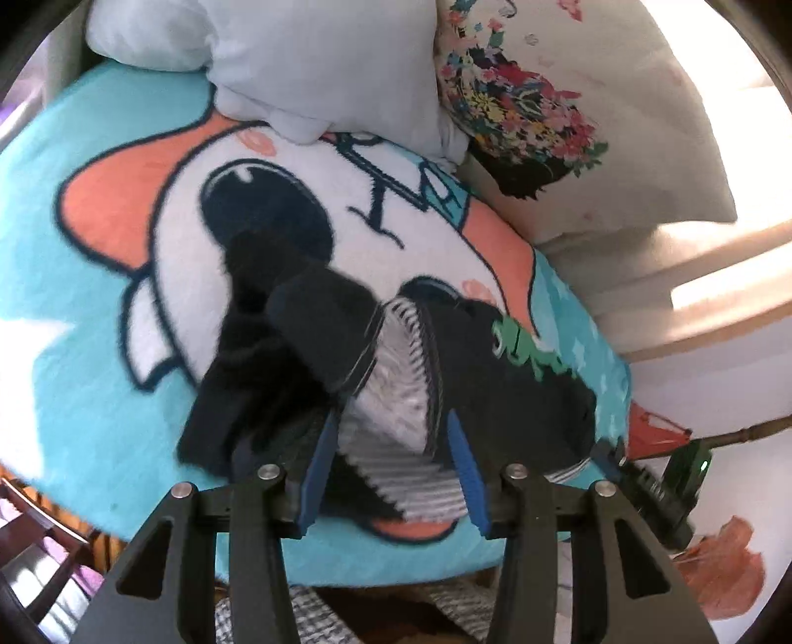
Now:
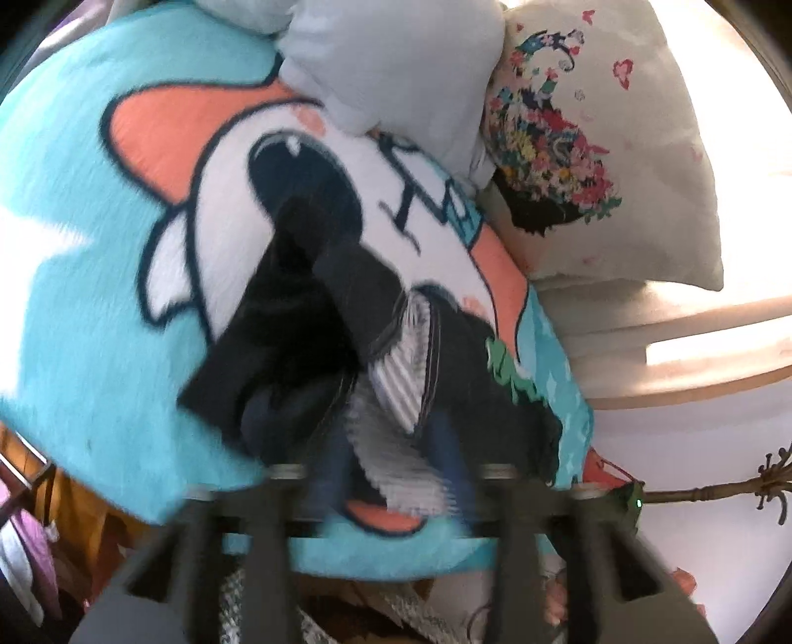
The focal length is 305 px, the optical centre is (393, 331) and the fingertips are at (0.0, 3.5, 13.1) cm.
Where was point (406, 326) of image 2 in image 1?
[389, 342]
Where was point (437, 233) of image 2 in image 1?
[419, 222]
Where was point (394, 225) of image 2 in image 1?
[368, 226]
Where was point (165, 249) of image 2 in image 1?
[138, 317]
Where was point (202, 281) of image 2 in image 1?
[178, 338]
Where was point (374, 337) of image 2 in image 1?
[349, 368]
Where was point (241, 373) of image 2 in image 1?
[225, 422]
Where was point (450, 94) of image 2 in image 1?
[393, 76]
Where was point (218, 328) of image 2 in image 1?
[203, 379]
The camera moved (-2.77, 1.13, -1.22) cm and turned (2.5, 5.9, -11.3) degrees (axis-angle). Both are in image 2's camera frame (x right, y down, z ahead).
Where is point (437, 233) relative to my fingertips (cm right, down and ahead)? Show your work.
Same point in image 1: (419, 222)
Lens distortion: small
Without the rotation = (419, 222) rotated by (-2.5, -5.9, 11.3) degrees = (407, 241)
Disparity in x = 407 - 437 = -30 px
Pixels from centre = 407 - 393 = 14 px
Depth = (focal length × move right - pixels from centre × move ahead) / disparity = (305 × (-2.77) - 14 × (-1.22)) / (-30) = (-844.85 - (-17.08)) / (-30) = -827.77 / (-30) = 27.6 cm
Right of the camera ≈ 4.1 cm
Down from the camera ≈ -9.3 cm
From the fingertips = (right, down, depth) - fingertips = (4.1, -9.3, 27.6) - (0.0, 3.5, 13.1) = (4.1, -12.8, 14.5) cm
Between the fingers? no
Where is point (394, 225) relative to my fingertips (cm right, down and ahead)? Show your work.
Same point in image 1: (368, 226)
Lens distortion: small
Without the rotation = (368, 226) rotated by (-2.5, -5.9, 11.3) degrees = (357, 234)
Disparity in x = 357 - 394 = -37 px
Pixels from centre = 357 - 393 = -36 px
Depth = (focal length × move right - pixels from centre × move ahead) / disparity = (305 × (-2.77) - (-36) × (-1.22)) / (-37) = (-844.85 - 43.92) / (-37) = -888.77 / (-37) = 24.0 cm
Right of the camera ≈ 0.1 cm
Down from the camera ≈ -8.7 cm
From the fingertips = (right, down, depth) - fingertips = (0.1, -8.7, 24.0) - (0.0, 3.5, 13.1) = (0.1, -12.2, 10.9) cm
Between the fingers? no
